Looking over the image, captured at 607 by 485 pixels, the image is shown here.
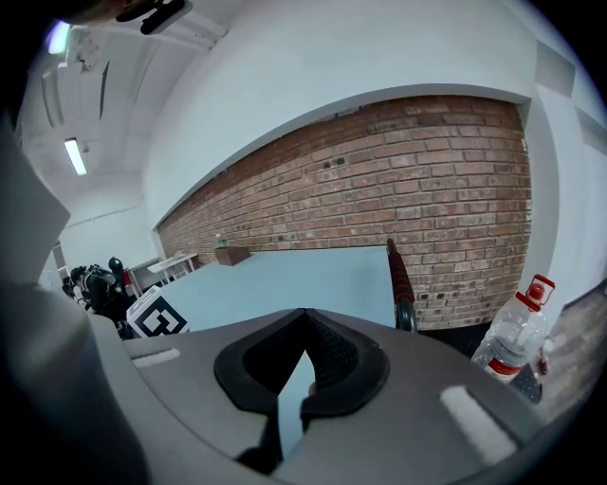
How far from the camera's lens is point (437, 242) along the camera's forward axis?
53.3cm

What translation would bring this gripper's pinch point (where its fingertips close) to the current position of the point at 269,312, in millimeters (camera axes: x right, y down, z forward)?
(-96, 153, 272)

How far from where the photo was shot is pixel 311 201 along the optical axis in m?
0.76

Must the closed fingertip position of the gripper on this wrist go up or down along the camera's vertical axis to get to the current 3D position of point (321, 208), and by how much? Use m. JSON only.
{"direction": "up", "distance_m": 0.222}

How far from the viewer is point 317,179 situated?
0.70 metres

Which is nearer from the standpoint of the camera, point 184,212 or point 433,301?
point 433,301

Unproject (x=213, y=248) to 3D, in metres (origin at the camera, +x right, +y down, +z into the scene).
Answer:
(-0.977, 0.085, 1.368)

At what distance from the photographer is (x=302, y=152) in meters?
0.69

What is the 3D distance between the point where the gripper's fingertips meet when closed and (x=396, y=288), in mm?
235

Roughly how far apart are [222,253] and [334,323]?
94.1 cm

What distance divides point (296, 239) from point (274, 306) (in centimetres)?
51.5

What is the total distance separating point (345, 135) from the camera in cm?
57.7

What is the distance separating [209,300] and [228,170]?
0.94 meters

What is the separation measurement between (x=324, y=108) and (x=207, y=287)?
3.226 ft

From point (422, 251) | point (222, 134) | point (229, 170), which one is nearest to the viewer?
point (422, 251)

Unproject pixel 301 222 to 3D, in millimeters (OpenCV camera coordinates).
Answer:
(-26, -108, 822)

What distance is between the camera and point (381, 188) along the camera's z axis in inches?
23.08

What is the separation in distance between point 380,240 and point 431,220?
25.7cm

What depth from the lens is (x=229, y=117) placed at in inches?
25.83

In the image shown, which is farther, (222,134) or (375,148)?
(222,134)

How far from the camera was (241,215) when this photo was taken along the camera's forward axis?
3.376ft

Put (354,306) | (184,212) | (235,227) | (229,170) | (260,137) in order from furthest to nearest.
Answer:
1. (184,212)
2. (235,227)
3. (229,170)
4. (260,137)
5. (354,306)

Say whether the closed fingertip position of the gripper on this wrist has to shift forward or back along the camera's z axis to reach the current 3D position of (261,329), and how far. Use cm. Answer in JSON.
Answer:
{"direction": "back", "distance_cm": 3.1}

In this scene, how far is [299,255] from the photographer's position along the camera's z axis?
0.79 m

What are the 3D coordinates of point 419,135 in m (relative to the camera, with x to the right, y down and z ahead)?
(0.496, -0.456, 0.436)

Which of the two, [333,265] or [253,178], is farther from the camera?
[253,178]

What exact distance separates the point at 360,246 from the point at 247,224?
80.8 centimetres
